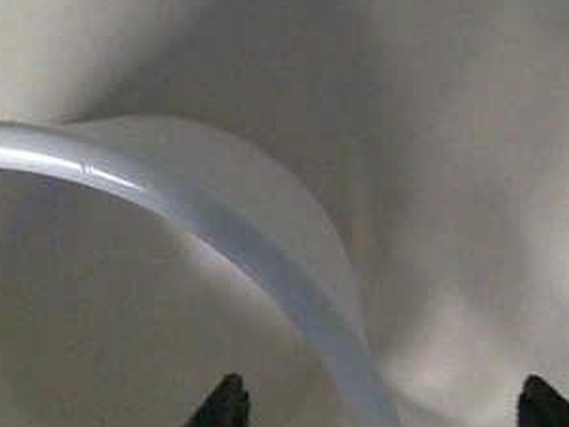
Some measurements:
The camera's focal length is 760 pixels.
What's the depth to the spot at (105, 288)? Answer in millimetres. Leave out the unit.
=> 163
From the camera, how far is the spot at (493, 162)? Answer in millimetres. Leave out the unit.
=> 155
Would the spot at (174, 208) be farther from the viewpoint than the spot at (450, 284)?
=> Nope.
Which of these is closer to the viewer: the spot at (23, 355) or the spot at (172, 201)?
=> spot at (172, 201)
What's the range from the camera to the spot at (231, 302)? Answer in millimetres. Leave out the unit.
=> 162
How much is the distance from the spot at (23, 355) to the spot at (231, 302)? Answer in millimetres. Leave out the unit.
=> 46
